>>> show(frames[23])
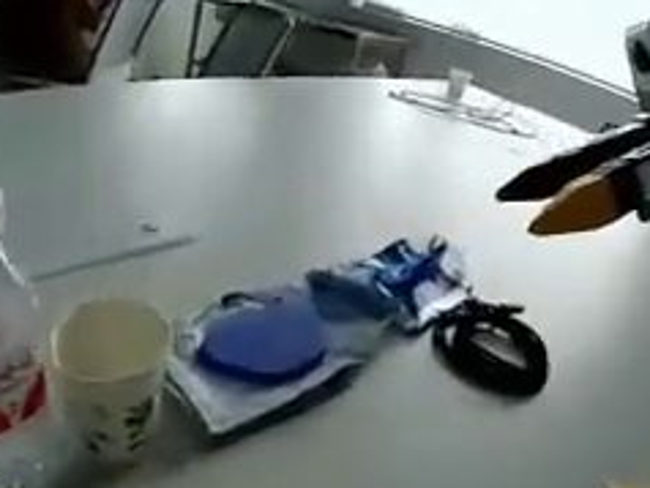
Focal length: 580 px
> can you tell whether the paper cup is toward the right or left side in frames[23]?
left
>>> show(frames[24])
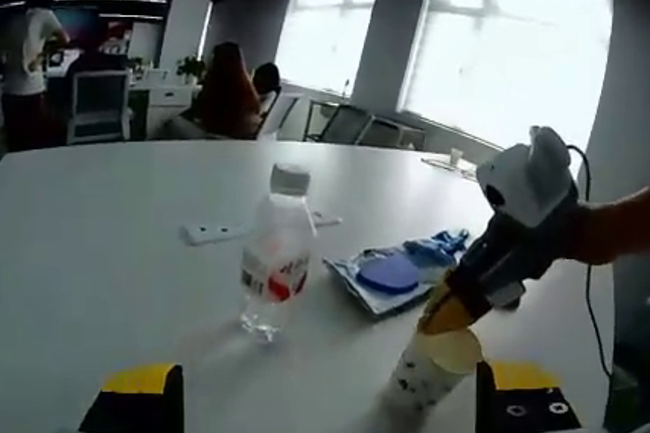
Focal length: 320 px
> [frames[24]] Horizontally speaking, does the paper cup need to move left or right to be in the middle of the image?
left
